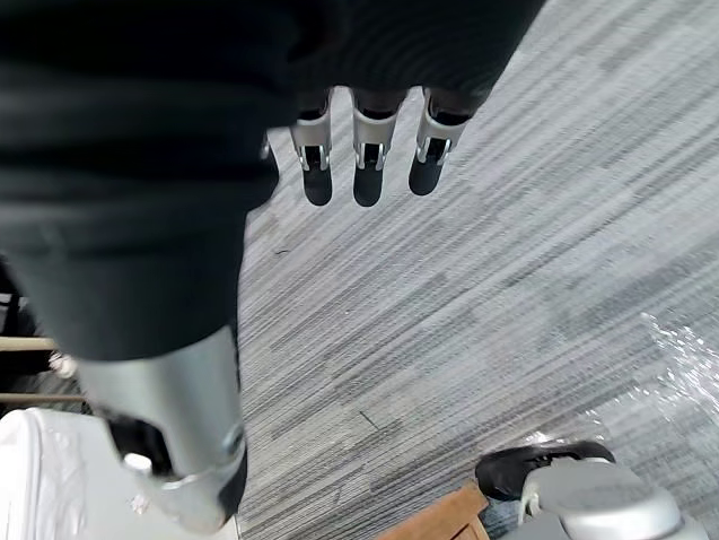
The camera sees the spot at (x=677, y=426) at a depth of 46.0 cm.
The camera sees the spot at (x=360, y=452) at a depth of 65.1 cm.
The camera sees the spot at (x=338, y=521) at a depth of 63.4 cm.
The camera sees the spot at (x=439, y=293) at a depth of 66.6 cm.
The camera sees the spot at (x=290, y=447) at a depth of 72.7 cm.
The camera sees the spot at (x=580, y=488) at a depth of 26.9 cm.
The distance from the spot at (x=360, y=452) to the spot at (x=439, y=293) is 34.6 cm.
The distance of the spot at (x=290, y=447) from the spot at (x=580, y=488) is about 60.3 cm.
